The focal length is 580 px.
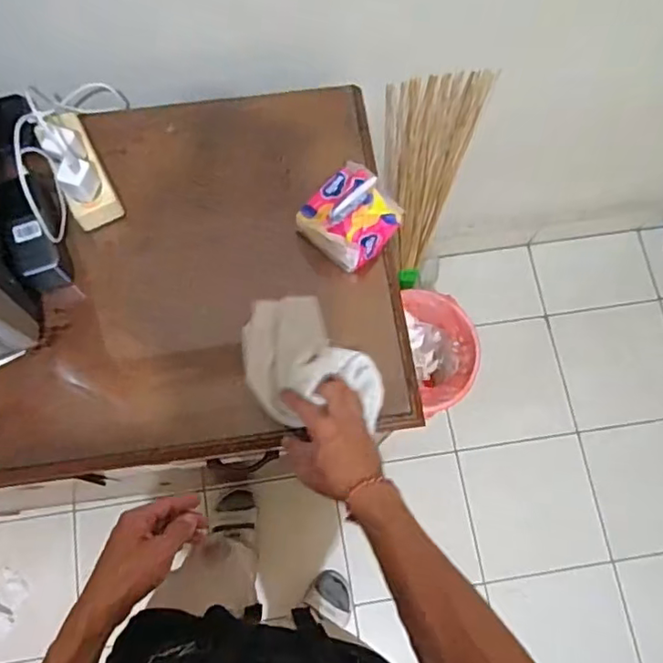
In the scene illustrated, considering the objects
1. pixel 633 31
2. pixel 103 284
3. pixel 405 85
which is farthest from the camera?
pixel 633 31

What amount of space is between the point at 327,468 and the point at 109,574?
0.732 ft

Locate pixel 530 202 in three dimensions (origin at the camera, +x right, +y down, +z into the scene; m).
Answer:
(0.506, -0.324, 1.533)

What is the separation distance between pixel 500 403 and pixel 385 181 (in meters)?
0.700

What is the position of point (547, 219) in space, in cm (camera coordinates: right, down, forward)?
(55.8, -28.6, 155.2)

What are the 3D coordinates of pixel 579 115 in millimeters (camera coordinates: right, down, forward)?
(600, -521, 1477)

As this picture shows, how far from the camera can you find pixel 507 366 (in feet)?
5.005

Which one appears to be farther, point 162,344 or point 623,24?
point 623,24

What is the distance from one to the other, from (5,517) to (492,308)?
1.306 meters

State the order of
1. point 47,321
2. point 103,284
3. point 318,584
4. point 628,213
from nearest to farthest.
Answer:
point 47,321 < point 103,284 < point 318,584 < point 628,213

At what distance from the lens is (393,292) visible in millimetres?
741

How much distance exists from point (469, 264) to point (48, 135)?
3.773 ft

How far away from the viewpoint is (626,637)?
1.267m

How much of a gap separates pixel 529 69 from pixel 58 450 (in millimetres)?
1347

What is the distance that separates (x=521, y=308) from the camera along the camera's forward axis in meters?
1.536

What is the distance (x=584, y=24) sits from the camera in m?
1.421

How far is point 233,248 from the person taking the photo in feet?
2.832

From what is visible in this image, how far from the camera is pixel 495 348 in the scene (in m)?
1.547

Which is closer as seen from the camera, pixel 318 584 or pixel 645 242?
pixel 318 584

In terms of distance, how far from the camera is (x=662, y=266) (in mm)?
1667

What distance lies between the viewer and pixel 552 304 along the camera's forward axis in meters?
1.904

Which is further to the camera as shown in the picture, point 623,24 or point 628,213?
point 628,213

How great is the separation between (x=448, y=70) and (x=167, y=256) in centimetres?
52.8
